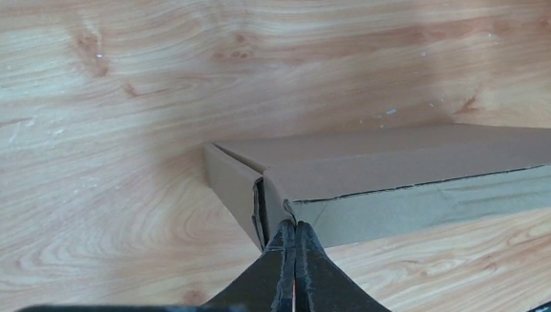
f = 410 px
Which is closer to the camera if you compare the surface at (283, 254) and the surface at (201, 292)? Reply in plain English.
Between the surface at (283, 254) and the surface at (201, 292), the one closer to the camera is the surface at (283, 254).
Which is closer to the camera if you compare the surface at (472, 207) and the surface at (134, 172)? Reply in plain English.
Between the surface at (472, 207) and the surface at (134, 172), the one closer to the camera is the surface at (472, 207).
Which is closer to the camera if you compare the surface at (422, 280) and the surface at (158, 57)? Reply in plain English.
Between the surface at (422, 280) and the surface at (158, 57), the one closer to the camera is the surface at (158, 57).
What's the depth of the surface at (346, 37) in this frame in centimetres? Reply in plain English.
The surface at (346, 37) sits 30.3 cm from the camera.
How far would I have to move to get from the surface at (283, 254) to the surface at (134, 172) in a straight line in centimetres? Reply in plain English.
Going straight from the surface at (283, 254) to the surface at (134, 172) covers 18.2 cm.
